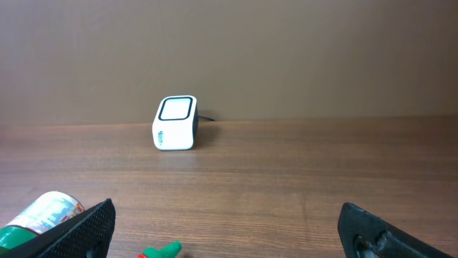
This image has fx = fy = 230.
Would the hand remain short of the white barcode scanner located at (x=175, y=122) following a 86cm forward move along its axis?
no

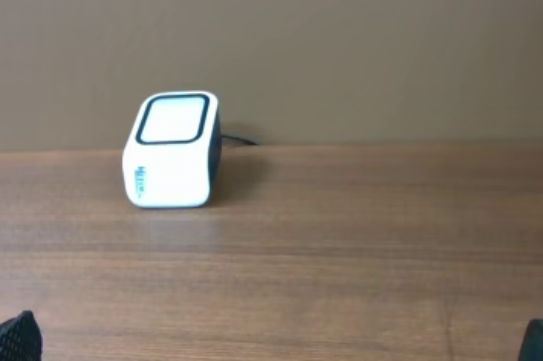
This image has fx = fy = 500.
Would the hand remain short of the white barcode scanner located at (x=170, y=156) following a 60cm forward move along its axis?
no

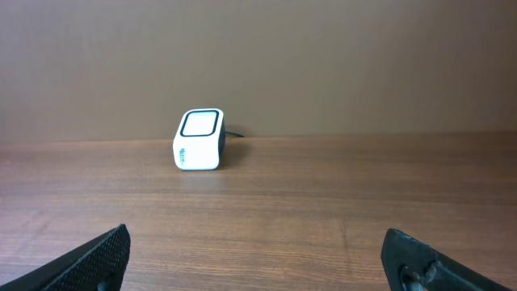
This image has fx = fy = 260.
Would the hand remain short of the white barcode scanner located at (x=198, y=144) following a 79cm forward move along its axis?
no

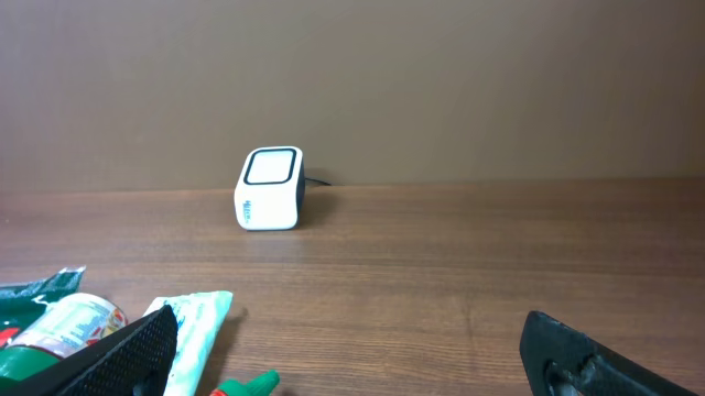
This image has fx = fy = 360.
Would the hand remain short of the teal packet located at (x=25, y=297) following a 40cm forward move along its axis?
no

